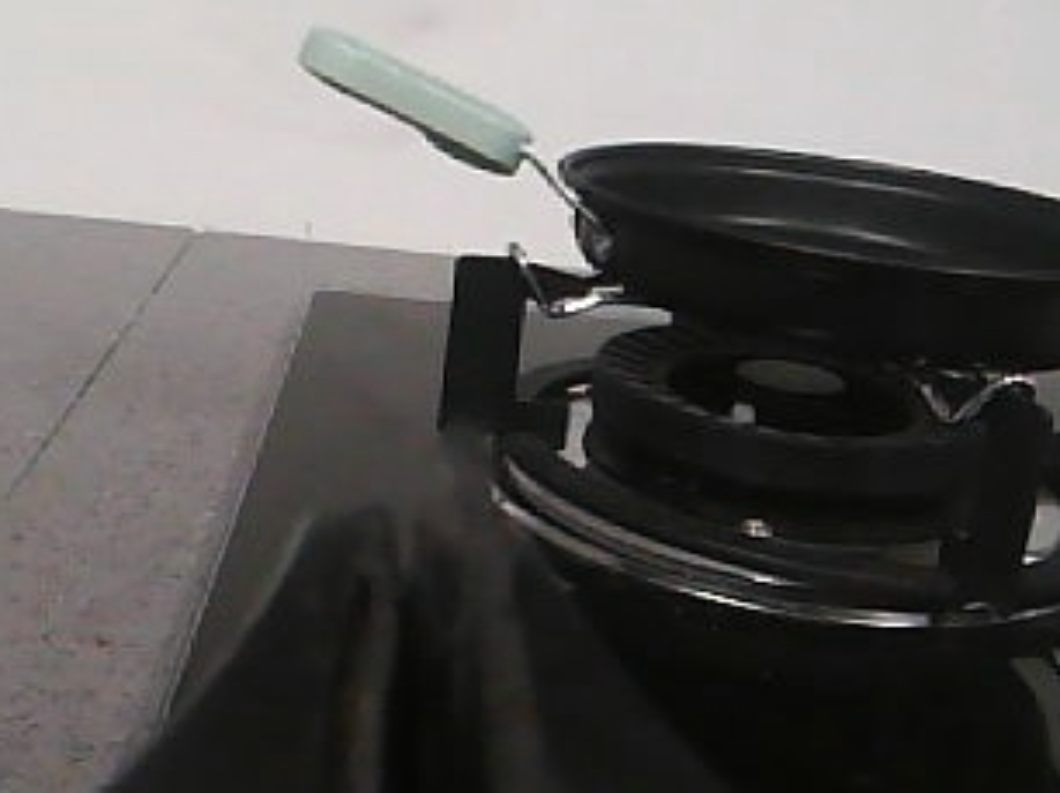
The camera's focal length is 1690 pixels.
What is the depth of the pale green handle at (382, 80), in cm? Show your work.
Real size ≈ 6.1 cm
Edge pixels: (305, 37), (523, 158)
Apparent size = sqrt((523 - 305)^2 + (158 - 37)^2) = 249 px
Distance from the camera = focal length * real size / apparent size = 1690 * 6.1 / 249 = 41.4 cm
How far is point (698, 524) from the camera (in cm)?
41.8
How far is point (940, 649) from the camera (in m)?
0.40
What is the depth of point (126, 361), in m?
0.57
